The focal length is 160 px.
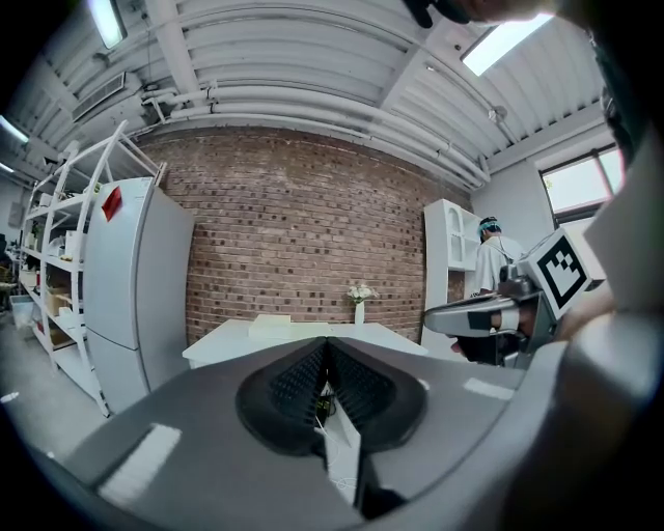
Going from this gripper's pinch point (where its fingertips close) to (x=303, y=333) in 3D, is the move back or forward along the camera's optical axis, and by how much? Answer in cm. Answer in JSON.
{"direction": "forward", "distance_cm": 85.6}

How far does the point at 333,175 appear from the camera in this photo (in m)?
1.362

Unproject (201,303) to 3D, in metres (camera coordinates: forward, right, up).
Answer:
(1.002, -0.990, -0.313)

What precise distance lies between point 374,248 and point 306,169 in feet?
3.145

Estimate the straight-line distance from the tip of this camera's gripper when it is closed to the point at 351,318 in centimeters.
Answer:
127.5

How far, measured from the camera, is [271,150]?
1.227m

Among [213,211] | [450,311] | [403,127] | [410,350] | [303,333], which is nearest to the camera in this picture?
[450,311]

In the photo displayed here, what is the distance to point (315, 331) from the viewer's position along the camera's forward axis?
1.032 metres

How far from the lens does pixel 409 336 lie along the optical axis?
56.86 inches

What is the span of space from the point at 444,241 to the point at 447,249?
0.090 metres

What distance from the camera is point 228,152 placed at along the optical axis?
1121mm

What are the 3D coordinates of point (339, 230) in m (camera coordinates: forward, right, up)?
(1.331, 0.094, 0.283)

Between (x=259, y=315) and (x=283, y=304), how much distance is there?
201mm

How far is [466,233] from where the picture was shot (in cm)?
146.5

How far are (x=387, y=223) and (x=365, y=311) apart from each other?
2.872 ft

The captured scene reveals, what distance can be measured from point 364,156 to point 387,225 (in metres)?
0.818

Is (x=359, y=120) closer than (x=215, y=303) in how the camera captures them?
No

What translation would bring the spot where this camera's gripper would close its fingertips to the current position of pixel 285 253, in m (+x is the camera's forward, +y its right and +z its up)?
(1.092, -0.347, 0.130)

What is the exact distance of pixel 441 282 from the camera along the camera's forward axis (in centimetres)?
129.5

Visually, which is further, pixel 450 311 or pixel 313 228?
pixel 313 228

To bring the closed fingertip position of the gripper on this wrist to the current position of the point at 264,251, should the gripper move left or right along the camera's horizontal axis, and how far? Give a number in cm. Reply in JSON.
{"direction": "left", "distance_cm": 51.2}

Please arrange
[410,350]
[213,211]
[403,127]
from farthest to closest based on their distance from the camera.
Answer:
[403,127], [213,211], [410,350]

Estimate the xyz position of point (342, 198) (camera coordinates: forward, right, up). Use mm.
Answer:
(1366, 128, 595)

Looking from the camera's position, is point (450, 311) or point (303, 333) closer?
point (450, 311)

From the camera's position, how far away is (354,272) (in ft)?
4.382

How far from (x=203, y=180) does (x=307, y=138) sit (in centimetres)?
106.9

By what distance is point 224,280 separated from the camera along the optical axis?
3.497 feet
